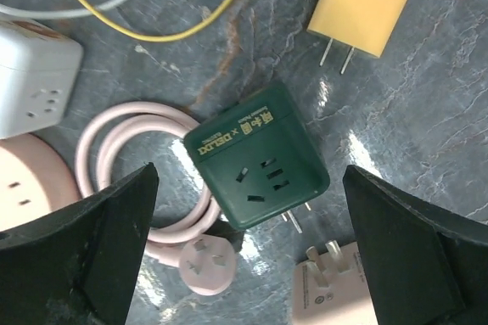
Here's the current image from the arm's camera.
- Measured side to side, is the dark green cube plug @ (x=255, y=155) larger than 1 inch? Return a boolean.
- true
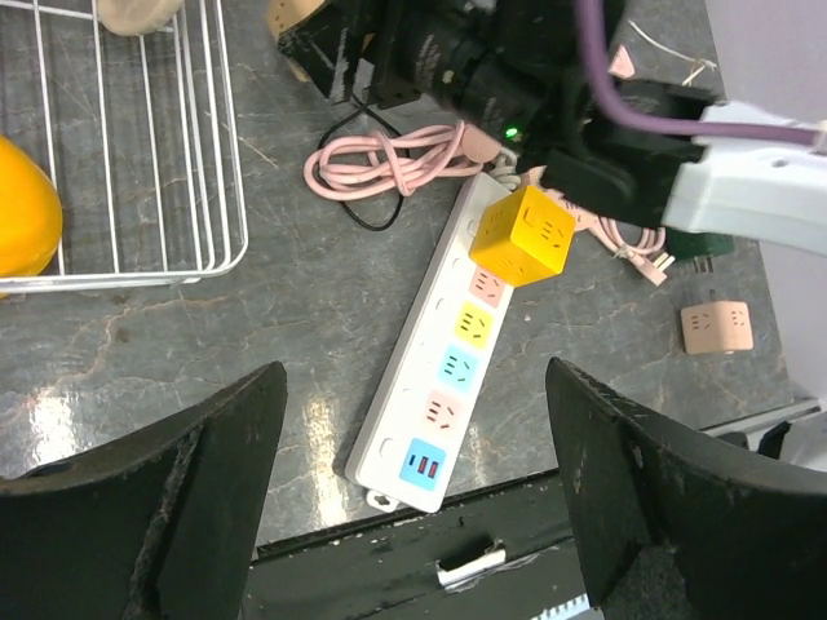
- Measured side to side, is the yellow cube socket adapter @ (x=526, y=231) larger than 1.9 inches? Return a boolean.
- true
